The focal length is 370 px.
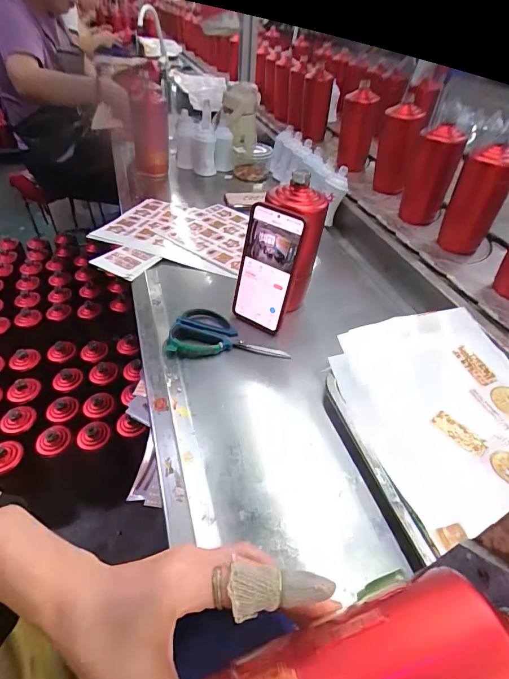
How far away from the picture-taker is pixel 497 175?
0.623 metres

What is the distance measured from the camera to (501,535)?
241 mm

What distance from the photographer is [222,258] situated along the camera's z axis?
689mm

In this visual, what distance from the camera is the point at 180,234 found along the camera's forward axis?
2.412ft

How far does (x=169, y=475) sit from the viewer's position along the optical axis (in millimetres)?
373

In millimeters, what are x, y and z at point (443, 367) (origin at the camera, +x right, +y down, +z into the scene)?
(248, 37, 492)

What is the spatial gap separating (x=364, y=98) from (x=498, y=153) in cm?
44.2

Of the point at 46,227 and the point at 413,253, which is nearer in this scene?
the point at 413,253

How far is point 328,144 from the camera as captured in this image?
1274 millimetres

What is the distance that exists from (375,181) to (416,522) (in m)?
0.844

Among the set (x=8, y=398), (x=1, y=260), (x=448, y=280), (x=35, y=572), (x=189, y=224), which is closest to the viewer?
(x=35, y=572)

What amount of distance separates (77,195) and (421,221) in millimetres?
1277

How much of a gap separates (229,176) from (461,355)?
789 mm

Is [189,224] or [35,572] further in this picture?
[189,224]

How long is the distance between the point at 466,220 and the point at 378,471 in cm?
54.8

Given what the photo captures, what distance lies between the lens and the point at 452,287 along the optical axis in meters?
0.635

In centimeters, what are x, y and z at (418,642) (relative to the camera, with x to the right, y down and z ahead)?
(8.4, 15.4, 19.1)

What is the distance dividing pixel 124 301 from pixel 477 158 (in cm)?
102.4

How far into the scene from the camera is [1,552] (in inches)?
9.60

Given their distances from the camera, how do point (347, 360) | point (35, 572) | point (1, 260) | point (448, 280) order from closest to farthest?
point (35, 572)
point (347, 360)
point (448, 280)
point (1, 260)

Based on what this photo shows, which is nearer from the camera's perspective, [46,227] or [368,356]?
[368,356]

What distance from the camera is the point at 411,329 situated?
52.9 centimetres

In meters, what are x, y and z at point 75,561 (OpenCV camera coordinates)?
(-0.120, 0.149, 0.252)
